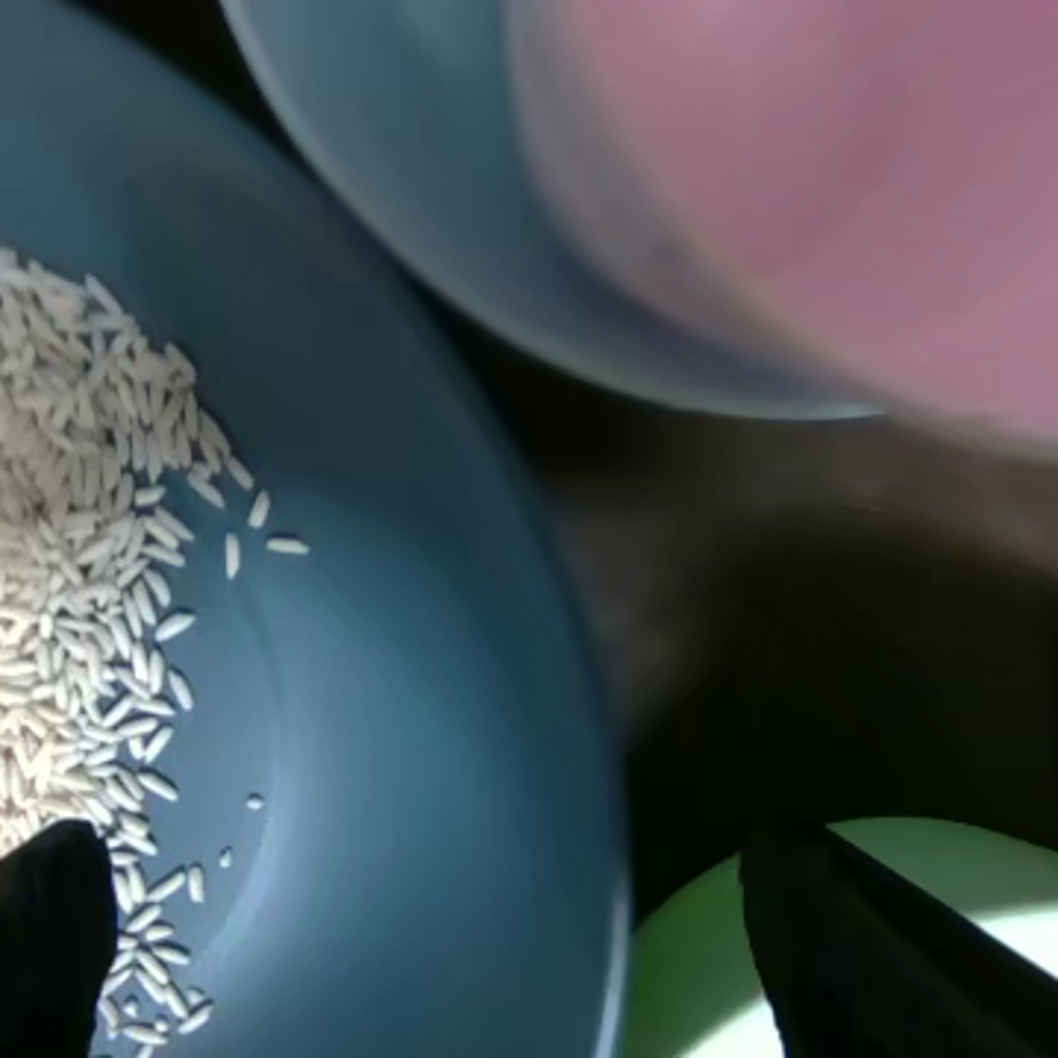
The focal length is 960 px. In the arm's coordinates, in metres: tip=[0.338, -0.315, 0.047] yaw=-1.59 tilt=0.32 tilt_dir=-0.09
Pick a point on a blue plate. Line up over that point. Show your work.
Blue plate: pixel (404, 930)
Going straight down, the gripper lands at: (407, 721)
Offset right in the picture: about 0.001 m
Offset up in the picture: about -0.033 m
Picture right, in the arm's axes = (cos(yaw), sin(yaw)) = (cos(-1.59), sin(-1.59)) = (-0.019, -1.000)
Picture up, in the arm's axes = (-sin(yaw), cos(yaw)) = (1.000, -0.019)
Move = offset right * picture right + offset up * picture up = 0.001 * (-0.019, -1.000) + (-0.033) * (1.000, -0.019) = (-0.033, 0.000) m
New position = tip + move = (0.338, -0.315) + (-0.033, 0.000) = (0.305, -0.315) m
Distance to move = sqrt((-0.033)^2 + 0.000^2) = 0.033 m
Lined up to begin with (within 0.02 m)? 0.033 >= 0.02, so no
